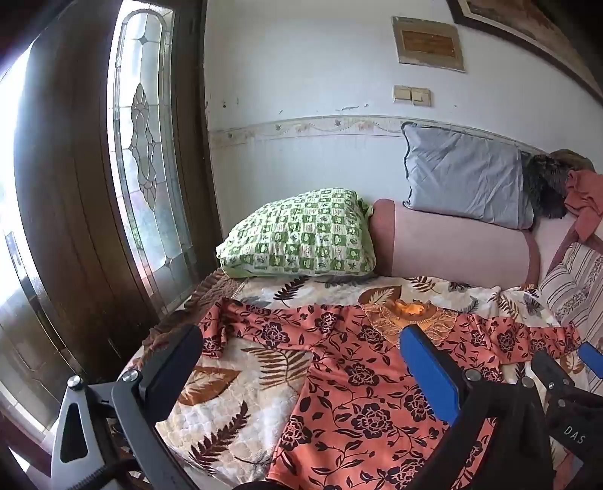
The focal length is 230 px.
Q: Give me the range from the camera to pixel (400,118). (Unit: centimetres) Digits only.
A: 77.9
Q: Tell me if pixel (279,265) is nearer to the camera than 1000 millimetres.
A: yes
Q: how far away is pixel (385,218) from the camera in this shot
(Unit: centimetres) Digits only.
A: 84.5
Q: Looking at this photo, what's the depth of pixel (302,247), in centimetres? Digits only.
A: 75.4
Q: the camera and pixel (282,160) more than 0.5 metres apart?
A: yes
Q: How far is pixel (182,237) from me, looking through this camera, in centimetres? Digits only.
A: 109.1
